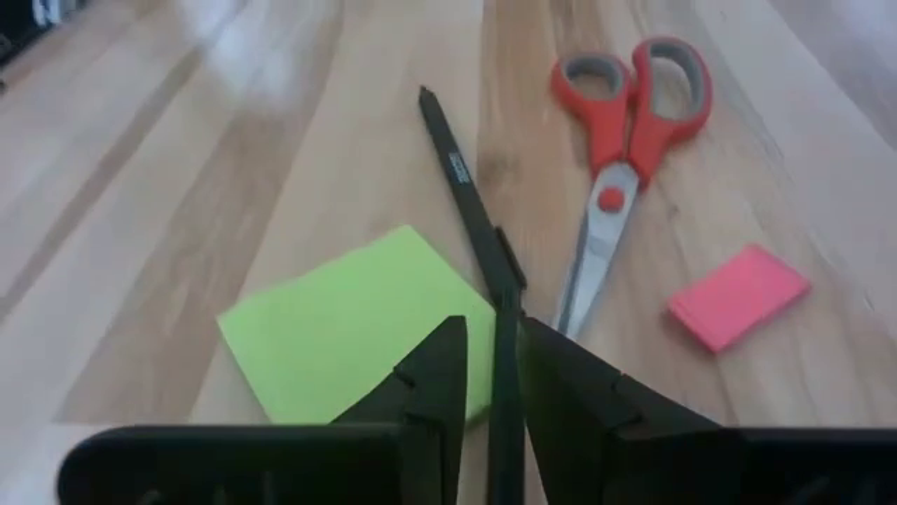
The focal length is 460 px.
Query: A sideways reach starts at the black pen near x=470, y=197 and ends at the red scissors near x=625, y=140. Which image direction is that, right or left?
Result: right
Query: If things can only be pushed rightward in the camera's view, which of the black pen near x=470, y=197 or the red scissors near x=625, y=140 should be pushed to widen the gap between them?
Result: the red scissors
